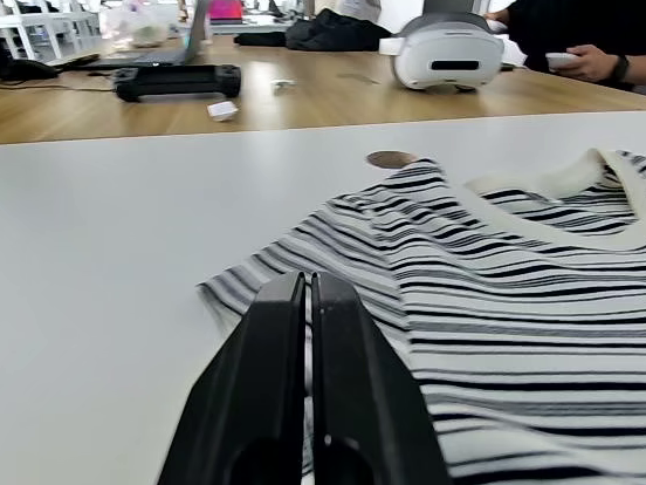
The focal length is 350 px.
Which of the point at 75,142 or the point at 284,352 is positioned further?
the point at 75,142

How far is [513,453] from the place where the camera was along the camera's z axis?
4.58 inches

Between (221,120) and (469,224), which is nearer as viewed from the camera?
(469,224)

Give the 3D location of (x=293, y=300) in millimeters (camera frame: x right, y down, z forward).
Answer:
(-7, 13, 77)

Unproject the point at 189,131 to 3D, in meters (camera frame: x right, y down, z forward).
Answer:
(-0.163, -0.134, 0.439)

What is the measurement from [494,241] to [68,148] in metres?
0.425

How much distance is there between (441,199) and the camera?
0.277 meters

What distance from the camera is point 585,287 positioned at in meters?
0.193

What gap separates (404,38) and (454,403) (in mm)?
645

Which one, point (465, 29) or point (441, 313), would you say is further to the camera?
point (465, 29)

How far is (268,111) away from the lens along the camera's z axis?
527 mm

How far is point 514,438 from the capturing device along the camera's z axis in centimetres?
12.1

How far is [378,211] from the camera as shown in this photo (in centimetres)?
26.4

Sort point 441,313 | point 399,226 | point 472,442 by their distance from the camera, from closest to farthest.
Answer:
point 472,442
point 441,313
point 399,226

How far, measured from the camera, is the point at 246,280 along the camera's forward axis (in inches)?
7.75

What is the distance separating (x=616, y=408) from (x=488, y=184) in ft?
0.670

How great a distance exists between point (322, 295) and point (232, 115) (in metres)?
0.471

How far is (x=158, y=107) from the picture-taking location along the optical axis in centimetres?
53.6

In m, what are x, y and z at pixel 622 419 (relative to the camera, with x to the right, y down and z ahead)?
(0.113, 0.067, 0.131)

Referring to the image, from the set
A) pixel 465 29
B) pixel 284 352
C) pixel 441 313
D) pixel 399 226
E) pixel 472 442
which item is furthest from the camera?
pixel 465 29

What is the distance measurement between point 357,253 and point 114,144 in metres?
0.334

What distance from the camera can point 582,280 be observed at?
0.198 m

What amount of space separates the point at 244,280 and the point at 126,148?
0.919ft
